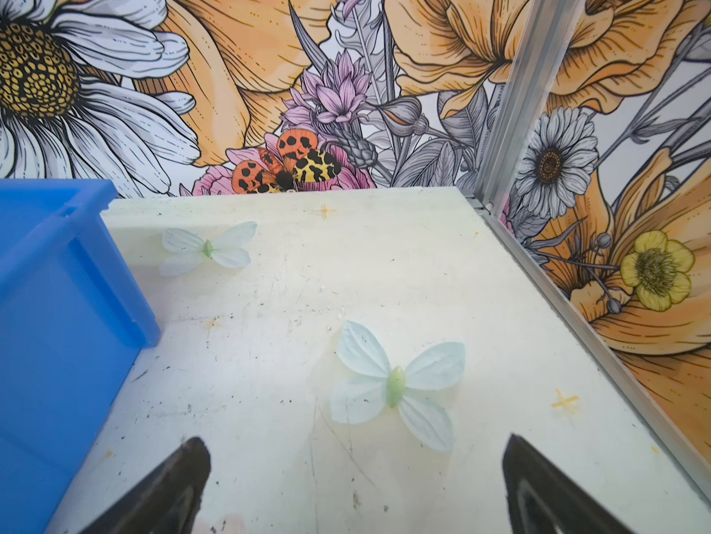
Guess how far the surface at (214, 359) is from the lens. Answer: 22.9cm.
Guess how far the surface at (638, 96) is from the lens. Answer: 27.7cm.
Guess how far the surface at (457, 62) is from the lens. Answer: 38.0cm.
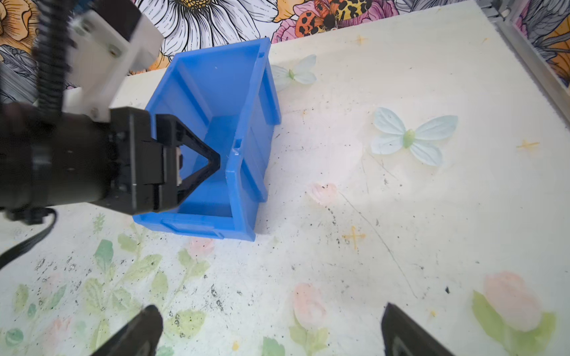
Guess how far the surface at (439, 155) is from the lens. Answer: 30.3cm.
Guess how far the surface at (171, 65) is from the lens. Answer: 32.7cm.
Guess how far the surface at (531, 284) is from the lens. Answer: 22.0cm.
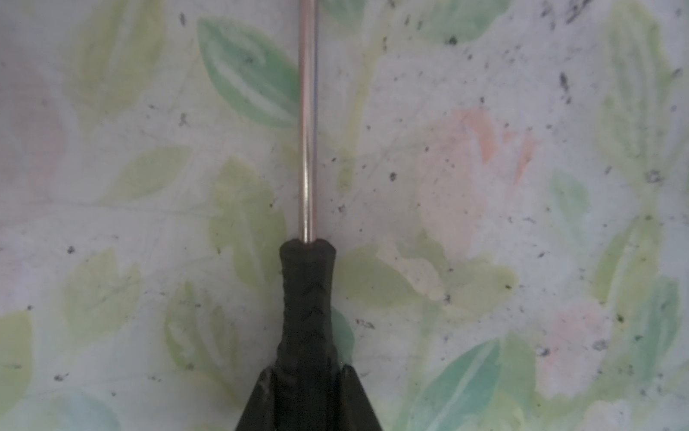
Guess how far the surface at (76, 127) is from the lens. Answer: 6.9cm.
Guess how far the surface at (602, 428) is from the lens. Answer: 13.5cm.
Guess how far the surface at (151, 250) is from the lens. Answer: 7.8cm.
